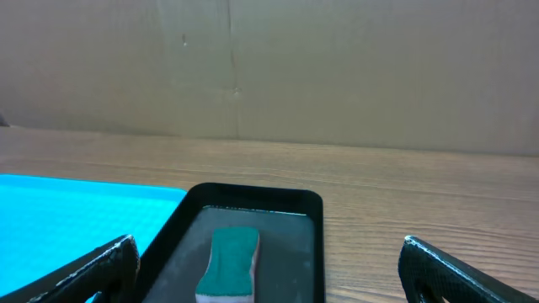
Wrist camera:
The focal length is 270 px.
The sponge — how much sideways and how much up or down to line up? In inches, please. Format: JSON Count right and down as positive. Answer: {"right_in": -1.6, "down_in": 6.1}
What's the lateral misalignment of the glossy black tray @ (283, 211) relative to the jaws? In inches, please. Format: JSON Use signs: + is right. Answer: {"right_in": 0.9}
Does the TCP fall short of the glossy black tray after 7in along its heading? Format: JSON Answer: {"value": true}
